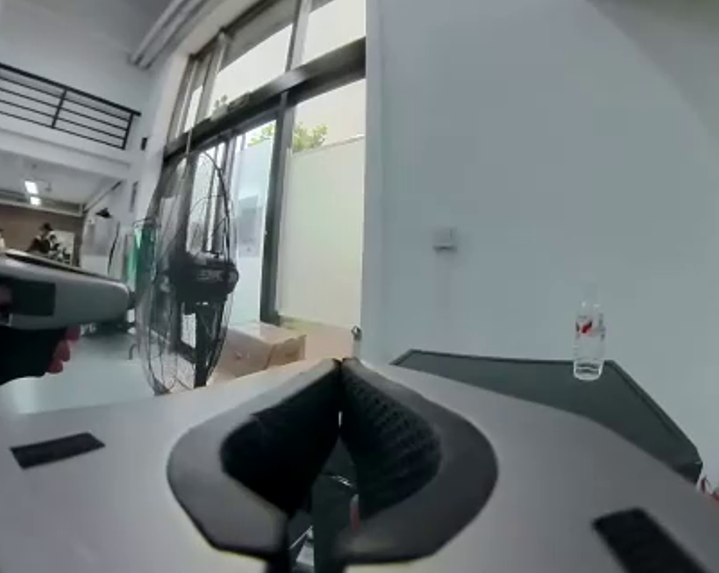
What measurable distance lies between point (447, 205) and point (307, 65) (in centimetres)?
173.6

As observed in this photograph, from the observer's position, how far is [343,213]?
5.700ft

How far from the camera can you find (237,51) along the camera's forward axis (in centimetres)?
242.6

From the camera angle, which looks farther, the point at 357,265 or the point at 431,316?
the point at 357,265

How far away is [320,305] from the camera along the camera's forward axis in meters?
1.88

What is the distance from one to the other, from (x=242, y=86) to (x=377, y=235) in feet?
8.61

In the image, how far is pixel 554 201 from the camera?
2.942ft

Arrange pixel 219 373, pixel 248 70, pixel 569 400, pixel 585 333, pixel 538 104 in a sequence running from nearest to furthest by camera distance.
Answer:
pixel 569 400 → pixel 585 333 → pixel 538 104 → pixel 219 373 → pixel 248 70

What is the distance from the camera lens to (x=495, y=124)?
3.175ft

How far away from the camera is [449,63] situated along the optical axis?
1022 mm

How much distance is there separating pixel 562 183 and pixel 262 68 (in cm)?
294.0

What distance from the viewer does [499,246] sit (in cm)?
102.1

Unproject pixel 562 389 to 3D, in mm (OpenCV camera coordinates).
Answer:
(451, 251, 542)

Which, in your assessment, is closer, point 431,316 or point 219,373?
point 431,316

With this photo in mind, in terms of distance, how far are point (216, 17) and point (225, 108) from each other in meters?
1.92

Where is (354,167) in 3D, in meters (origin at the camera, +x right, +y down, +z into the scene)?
(-0.030, -0.786, 1.673)

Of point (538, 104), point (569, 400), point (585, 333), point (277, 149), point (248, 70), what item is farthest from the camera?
point (248, 70)

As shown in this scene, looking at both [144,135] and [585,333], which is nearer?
[585,333]

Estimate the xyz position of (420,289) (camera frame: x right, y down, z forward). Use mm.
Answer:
(267, 16, 1195)

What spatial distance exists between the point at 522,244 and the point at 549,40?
3.205ft

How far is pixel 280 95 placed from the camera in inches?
74.30

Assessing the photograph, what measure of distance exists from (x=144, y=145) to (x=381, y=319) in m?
4.18

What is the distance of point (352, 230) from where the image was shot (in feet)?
5.59
